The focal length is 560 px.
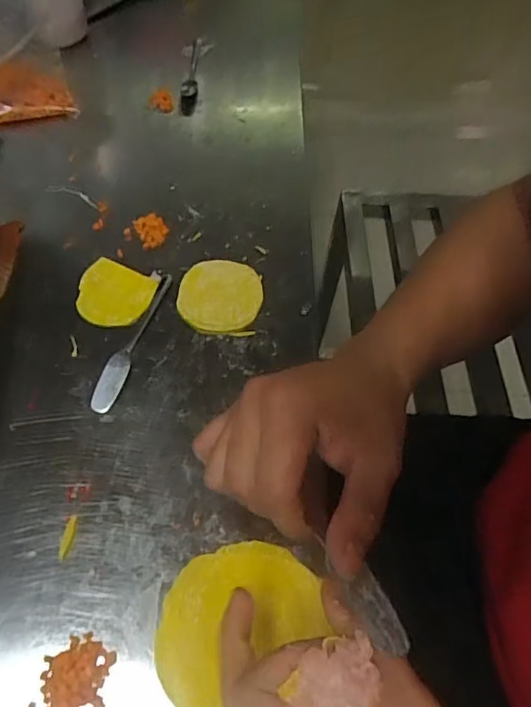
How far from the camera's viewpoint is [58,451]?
389mm

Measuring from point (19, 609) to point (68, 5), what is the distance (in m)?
0.674

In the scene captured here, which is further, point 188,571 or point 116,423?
point 116,423

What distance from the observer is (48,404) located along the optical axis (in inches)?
16.06

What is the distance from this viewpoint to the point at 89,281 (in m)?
0.474

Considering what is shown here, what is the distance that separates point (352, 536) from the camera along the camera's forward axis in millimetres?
242

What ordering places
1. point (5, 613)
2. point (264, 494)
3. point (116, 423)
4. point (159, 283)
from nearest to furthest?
1. point (264, 494)
2. point (5, 613)
3. point (116, 423)
4. point (159, 283)

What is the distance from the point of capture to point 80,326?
0.450 meters

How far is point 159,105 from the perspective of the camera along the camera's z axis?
626 millimetres

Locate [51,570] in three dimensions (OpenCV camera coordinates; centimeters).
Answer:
(-13.6, 13.8, 34.3)

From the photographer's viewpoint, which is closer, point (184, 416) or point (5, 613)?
point (5, 613)

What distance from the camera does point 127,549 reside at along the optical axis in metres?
0.356

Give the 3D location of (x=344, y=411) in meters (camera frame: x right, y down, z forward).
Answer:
(0.038, 0.028, 0.271)

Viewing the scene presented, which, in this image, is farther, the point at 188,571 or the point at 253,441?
the point at 188,571

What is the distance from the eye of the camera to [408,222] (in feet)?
3.063

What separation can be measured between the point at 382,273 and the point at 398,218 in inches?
3.68

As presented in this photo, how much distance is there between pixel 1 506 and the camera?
1.192ft

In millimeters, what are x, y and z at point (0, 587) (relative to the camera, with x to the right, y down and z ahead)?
(-165, 146, 334)

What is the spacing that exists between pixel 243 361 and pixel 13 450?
0.184 metres

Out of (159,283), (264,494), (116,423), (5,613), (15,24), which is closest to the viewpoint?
(264,494)

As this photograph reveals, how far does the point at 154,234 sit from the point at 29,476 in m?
0.241

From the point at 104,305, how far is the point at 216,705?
30.2cm
